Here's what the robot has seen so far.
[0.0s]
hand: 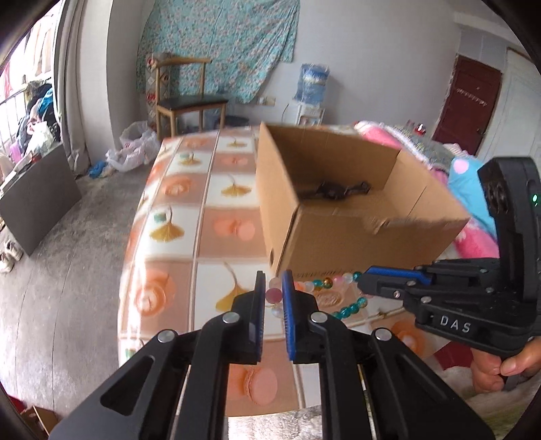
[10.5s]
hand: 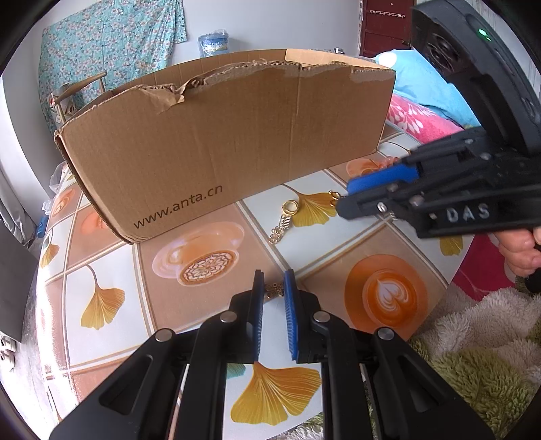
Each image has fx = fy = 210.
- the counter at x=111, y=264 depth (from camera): 13.7 cm.
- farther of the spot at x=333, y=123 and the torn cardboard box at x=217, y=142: The spot at x=333, y=123.
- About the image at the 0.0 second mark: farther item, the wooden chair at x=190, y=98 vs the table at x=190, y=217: The wooden chair.
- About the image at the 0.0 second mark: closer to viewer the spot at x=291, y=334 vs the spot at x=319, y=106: The spot at x=291, y=334.
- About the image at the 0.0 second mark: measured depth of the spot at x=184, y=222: 27.4 cm.
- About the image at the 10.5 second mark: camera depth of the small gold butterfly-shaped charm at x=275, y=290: 12.7 cm.
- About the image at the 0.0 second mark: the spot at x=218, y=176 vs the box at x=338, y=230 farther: The spot at x=218, y=176.
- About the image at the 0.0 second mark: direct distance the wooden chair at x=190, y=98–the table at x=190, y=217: 125.9 cm.
